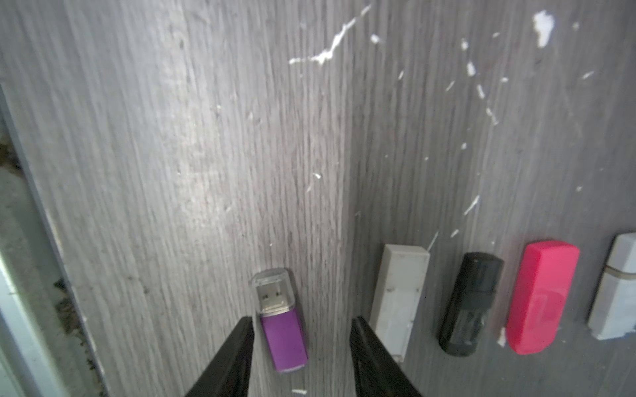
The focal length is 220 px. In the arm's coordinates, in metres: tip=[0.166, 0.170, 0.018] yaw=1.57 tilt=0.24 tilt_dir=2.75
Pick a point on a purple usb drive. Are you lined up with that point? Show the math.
Purple usb drive: pixel (283, 339)
Going straight down, the gripper lands at: (306, 310)
Error right in the picture ~ -0.011 m
Error up in the picture ~ -0.007 m
Picture right, in the arm's axes = (cos(yaw), sin(yaw)) = (cos(1.57), sin(1.57)) = (0.001, 1.000)
Picture up, in the arm's axes = (-sin(yaw), cos(yaw)) = (-1.000, 0.001)
Move = error right * picture right + error up * picture up = -0.011 * (0.001, 1.000) + (-0.007) * (-1.000, 0.001) = (0.007, -0.011) m
Goal = tip + move = (0.166, 0.170) + (0.007, -0.011) = (0.173, 0.159) m
Length of the move = sqrt(0.007**2 + (-0.011)**2) = 0.013 m
Lined up (within 0.02 m)? 0.013 < 0.02, so yes
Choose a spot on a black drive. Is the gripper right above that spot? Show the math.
Black drive: pixel (470, 302)
Going straight down, the gripper lands at: (306, 310)
Error right in the picture ~ 0.075 m
Error up in the picture ~ 0.005 m
Picture right, in the arm's axes = (cos(yaw), sin(yaw)) = (cos(1.57), sin(1.57)) = (0.001, 1.000)
Picture up, in the arm's axes = (-sin(yaw), cos(yaw)) = (-1.000, 0.001)
Move = error right * picture right + error up * picture up = 0.075 * (0.001, 1.000) + 0.005 * (-1.000, 0.001) = (-0.005, 0.075) m
Goal = tip + move = (0.166, 0.170) + (-0.005, 0.075) = (0.161, 0.245) m
Length of the move = sqrt((-0.005)**2 + 0.075**2) = 0.075 m
Lined up (within 0.02 m)? 0.075 >= 0.02, so no
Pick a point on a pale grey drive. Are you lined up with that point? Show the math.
Pale grey drive: pixel (400, 299)
Going straight down, the gripper lands at: (306, 310)
Error right in the picture ~ 0.042 m
Error up in the picture ~ 0.007 m
Picture right, in the arm's axes = (cos(yaw), sin(yaw)) = (cos(1.57), sin(1.57)) = (0.001, 1.000)
Picture up, in the arm's axes = (-sin(yaw), cos(yaw)) = (-1.000, 0.001)
Move = error right * picture right + error up * picture up = 0.042 * (0.001, 1.000) + 0.007 * (-1.000, 0.001) = (-0.007, 0.042) m
Goal = tip + move = (0.166, 0.170) + (-0.007, 0.042) = (0.159, 0.212) m
Length of the move = sqrt((-0.007)**2 + 0.042**2) = 0.043 m
Lined up (within 0.02 m)? 0.043 >= 0.02, so no
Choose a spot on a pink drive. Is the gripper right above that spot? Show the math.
Pink drive: pixel (542, 295)
Going straight down, the gripper lands at: (306, 310)
Error right in the picture ~ 0.109 m
Error up in the picture ~ 0.007 m
Picture right, in the arm's axes = (cos(yaw), sin(yaw)) = (cos(1.57), sin(1.57)) = (0.001, 1.000)
Picture up, in the arm's axes = (-sin(yaw), cos(yaw)) = (-1.000, 0.001)
Move = error right * picture right + error up * picture up = 0.109 * (0.001, 1.000) + 0.007 * (-1.000, 0.001) = (-0.007, 0.109) m
Goal = tip + move = (0.166, 0.170) + (-0.007, 0.109) = (0.159, 0.279) m
Length of the move = sqrt((-0.007)**2 + 0.109**2) = 0.109 m
Lined up (within 0.02 m)? 0.109 >= 0.02, so no
